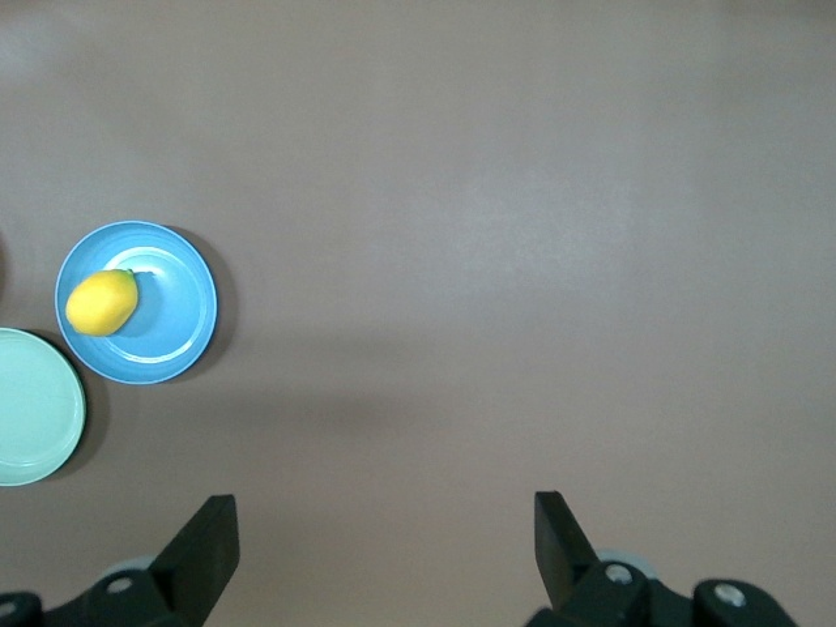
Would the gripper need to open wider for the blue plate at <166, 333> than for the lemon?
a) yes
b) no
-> a
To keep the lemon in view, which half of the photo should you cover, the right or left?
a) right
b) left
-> a
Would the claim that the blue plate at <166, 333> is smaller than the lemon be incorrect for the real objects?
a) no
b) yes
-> b
